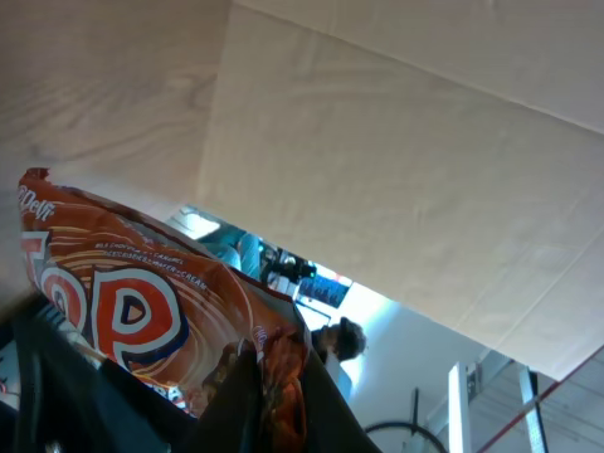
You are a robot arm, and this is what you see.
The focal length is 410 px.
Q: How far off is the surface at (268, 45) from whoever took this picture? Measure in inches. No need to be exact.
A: 26 inches
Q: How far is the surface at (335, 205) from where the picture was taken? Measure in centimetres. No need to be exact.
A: 78 centimetres
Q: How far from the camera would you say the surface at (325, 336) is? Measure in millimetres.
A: 2261 millimetres
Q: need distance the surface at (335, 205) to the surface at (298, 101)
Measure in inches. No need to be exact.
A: 8 inches
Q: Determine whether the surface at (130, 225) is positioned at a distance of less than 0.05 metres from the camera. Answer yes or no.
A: no
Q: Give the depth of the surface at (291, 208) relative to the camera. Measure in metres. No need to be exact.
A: 0.81 metres
